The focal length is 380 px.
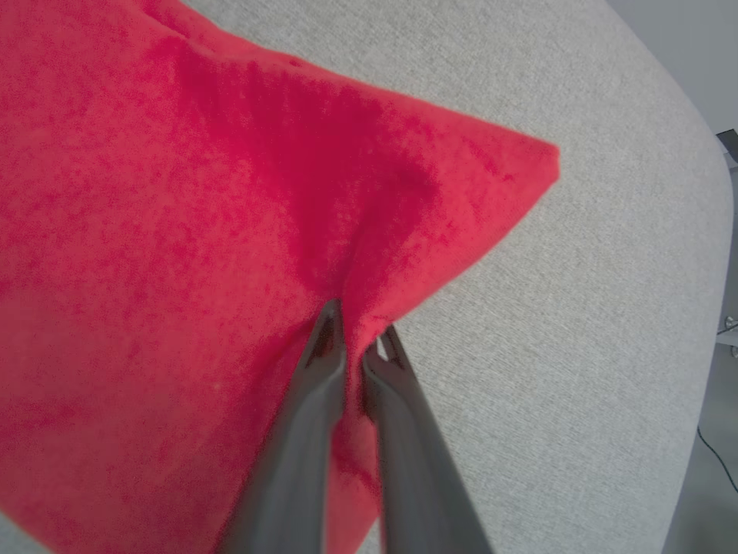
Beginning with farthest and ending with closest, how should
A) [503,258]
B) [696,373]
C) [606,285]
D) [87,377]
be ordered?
[696,373] → [606,285] → [503,258] → [87,377]

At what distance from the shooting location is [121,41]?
4.44 inches

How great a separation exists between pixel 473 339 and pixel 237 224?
4.91 inches

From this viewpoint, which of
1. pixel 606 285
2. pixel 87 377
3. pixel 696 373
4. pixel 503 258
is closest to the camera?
pixel 87 377

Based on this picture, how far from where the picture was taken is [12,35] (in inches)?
3.83

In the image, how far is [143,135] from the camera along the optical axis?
0.382 feet

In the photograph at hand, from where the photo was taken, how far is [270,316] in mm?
120

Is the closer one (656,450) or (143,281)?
(143,281)

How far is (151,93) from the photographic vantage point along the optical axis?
0.386ft

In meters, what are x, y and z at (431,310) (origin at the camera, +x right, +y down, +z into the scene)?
(0.029, 0.015, 0.178)

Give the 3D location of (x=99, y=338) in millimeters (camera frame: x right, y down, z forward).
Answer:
(-80, 18, 105)

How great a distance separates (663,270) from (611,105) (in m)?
0.116

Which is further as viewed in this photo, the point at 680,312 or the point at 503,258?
the point at 680,312

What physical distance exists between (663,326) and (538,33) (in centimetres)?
20.5

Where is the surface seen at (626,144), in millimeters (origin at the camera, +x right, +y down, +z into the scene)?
(169, -87, 257)

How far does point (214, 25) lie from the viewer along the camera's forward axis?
0.132 meters

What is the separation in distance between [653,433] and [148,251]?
1.024 ft

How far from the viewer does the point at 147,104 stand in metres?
0.117

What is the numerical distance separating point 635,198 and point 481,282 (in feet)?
0.475

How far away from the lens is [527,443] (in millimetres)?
201

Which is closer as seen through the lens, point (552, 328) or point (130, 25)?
point (130, 25)

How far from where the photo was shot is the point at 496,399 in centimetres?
19.3

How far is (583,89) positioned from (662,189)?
0.096 metres
